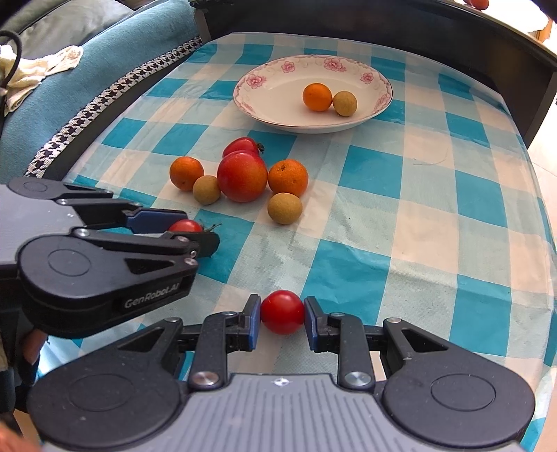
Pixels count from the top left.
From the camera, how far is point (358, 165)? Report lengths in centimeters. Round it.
Around 23 centimeters.
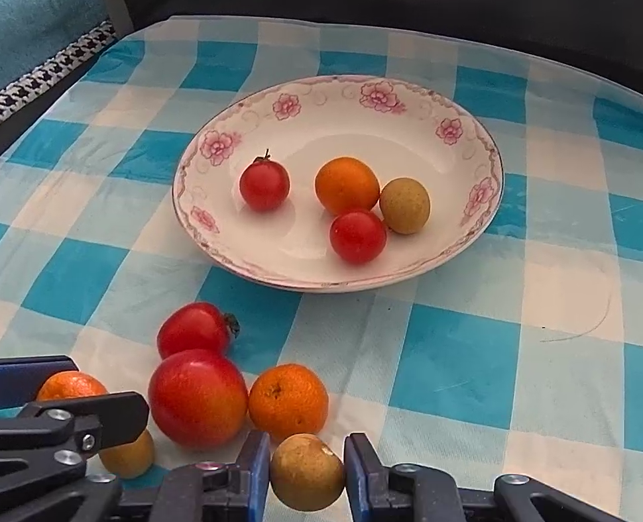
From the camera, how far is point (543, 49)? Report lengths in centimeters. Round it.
Around 33 centimeters.
